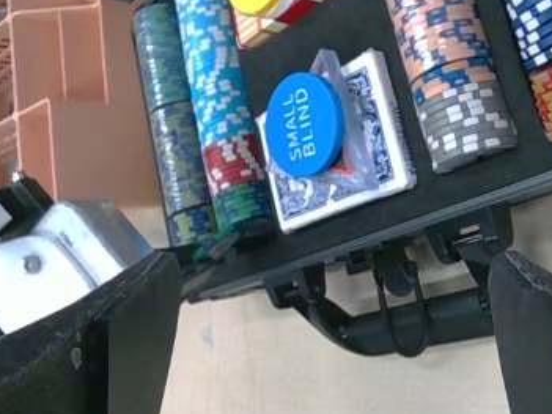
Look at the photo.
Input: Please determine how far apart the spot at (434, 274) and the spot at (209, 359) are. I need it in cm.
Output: It's about 23.0 centimetres.
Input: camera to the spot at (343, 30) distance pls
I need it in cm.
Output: Its depth is about 33.2 centimetres.
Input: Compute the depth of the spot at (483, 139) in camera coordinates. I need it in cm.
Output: I'd say 26.1 centimetres.
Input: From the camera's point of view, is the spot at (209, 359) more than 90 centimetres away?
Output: no
